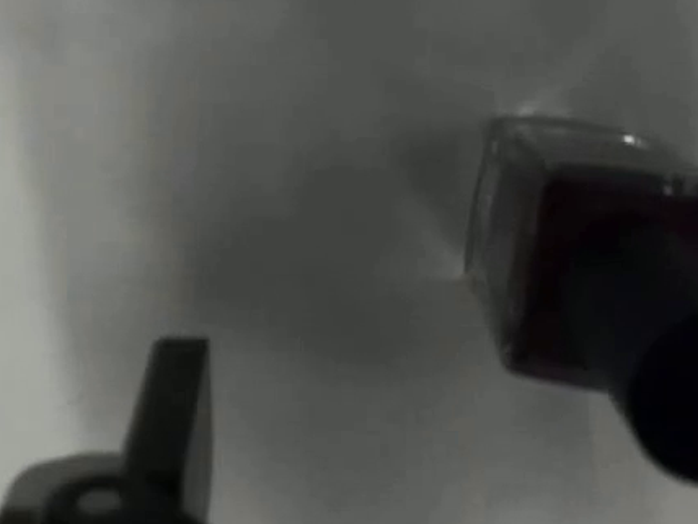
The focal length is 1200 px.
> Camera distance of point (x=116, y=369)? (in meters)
0.191
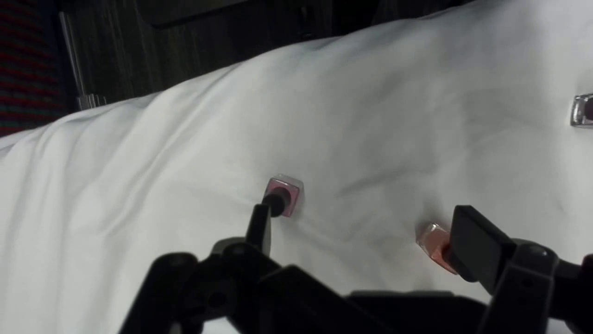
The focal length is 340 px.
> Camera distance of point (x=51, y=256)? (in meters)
0.349
